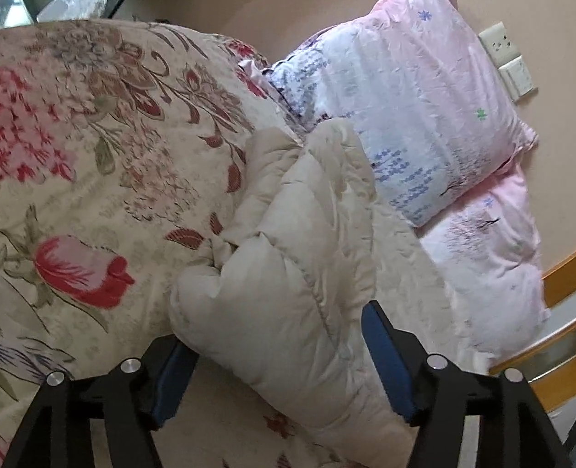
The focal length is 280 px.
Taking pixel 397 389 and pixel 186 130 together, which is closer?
pixel 397 389

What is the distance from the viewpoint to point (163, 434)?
8.9 cm

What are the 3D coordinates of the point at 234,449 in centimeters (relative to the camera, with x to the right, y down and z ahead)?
(-2.6, 10.5, 10.6)

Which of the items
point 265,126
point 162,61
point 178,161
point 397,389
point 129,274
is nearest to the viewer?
point 397,389

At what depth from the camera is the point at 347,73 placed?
38.3 centimetres

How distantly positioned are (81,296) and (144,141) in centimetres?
10.6

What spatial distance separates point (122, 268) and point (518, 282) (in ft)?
2.405

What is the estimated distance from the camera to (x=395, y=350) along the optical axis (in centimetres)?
8.3

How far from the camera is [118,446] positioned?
4.2cm

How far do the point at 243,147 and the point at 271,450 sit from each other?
24.5cm

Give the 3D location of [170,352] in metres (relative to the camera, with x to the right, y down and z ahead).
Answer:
(-0.039, 0.039, 0.082)

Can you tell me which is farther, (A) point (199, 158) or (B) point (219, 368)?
(A) point (199, 158)

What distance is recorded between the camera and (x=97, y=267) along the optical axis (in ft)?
0.325

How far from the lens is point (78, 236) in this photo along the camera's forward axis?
0.096m

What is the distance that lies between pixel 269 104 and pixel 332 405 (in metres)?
0.380

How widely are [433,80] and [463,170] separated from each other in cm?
16.9

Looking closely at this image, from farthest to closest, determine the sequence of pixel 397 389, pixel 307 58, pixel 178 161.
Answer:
pixel 307 58
pixel 178 161
pixel 397 389

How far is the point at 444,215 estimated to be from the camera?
492 millimetres

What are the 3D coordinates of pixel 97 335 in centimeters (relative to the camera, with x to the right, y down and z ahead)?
(-7.4, 3.9, 8.6)

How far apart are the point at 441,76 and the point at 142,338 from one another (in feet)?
1.689

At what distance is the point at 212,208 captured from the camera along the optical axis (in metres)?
0.178

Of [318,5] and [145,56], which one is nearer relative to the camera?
[145,56]

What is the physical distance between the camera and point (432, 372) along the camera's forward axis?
0.222 feet
